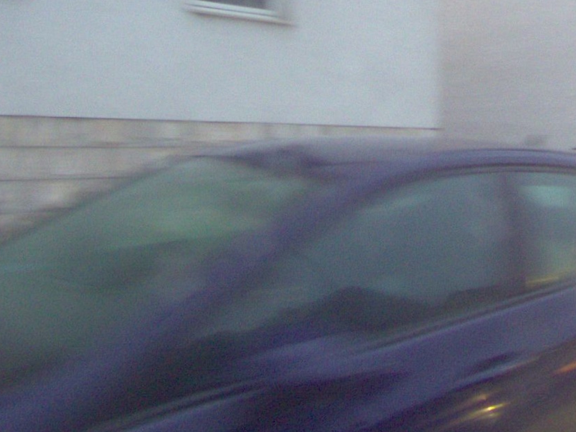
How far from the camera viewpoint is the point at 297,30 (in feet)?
18.6

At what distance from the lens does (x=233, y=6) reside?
18.5ft

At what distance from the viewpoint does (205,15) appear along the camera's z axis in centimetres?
530

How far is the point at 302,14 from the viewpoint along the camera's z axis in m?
5.67

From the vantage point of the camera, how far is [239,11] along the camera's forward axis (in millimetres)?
5642

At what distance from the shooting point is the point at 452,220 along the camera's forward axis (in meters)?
3.67

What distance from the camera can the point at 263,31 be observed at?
5.51 metres

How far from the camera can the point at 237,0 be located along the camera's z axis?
567 centimetres
